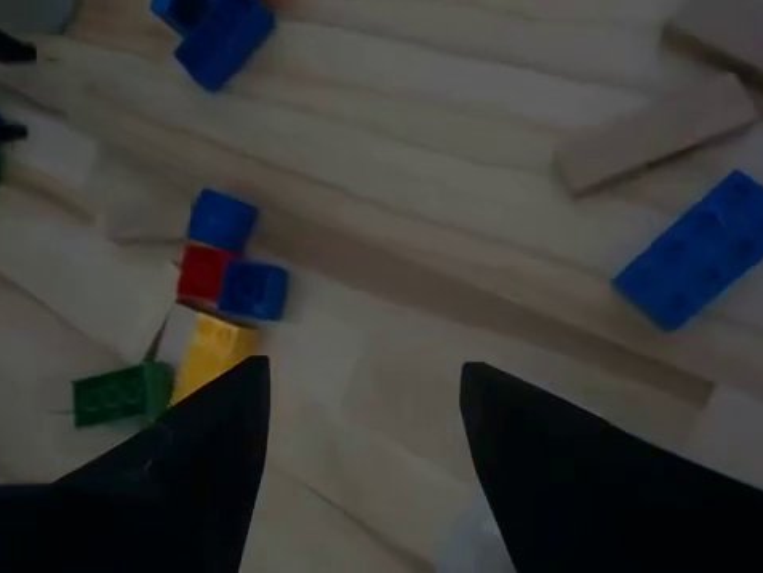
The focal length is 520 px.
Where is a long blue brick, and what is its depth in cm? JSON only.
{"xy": [711, 250], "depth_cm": 21.1}
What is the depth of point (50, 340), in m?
0.399
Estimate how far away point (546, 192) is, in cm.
26.1
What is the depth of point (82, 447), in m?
0.370
